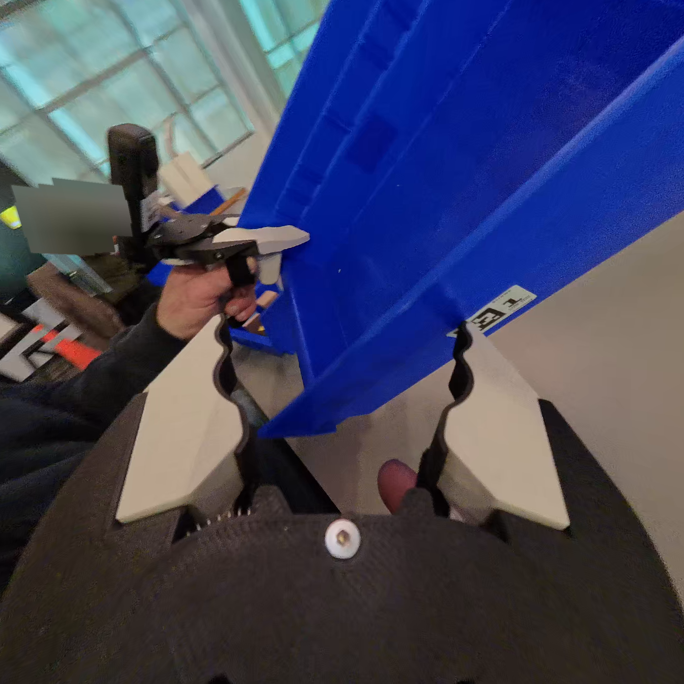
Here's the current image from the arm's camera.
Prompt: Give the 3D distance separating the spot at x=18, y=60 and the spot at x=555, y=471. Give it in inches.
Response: about 216.5 in

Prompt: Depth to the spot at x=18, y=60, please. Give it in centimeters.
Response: about 305.2 cm

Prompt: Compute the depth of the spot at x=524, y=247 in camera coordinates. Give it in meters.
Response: about 0.101 m

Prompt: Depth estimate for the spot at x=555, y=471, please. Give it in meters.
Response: about 0.065 m

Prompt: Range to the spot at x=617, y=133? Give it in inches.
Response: about 2.8 in

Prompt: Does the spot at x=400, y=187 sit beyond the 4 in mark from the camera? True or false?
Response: true

